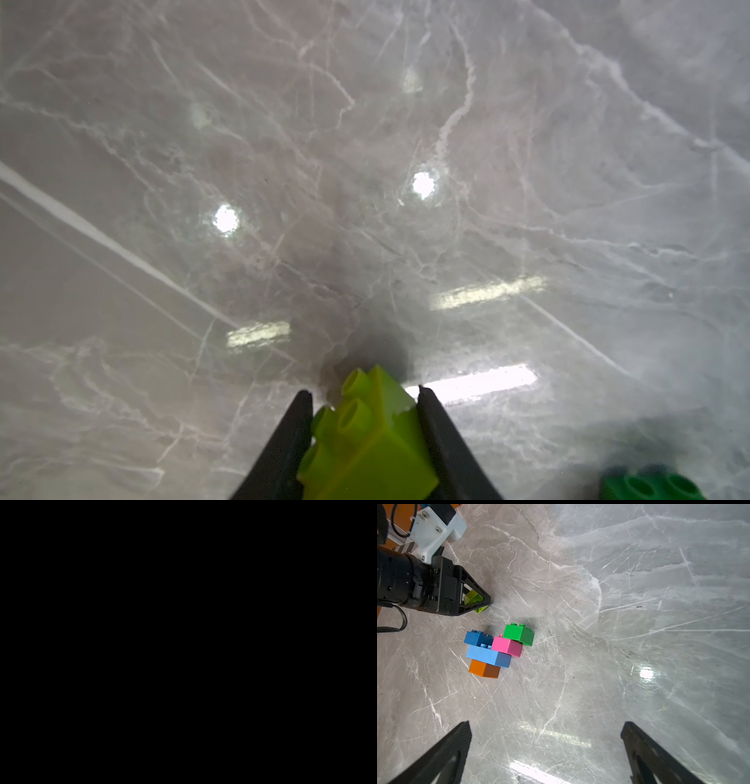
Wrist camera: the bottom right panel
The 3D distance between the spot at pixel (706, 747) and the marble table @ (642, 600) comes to 5.7 inches.
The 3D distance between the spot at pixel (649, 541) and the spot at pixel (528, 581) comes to 7.2 inches.
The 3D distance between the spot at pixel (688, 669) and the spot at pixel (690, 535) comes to 5.8 inches.
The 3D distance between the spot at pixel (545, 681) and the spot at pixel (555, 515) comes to 11.0 inches.
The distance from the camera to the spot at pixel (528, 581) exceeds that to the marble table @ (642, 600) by 2.7 inches.
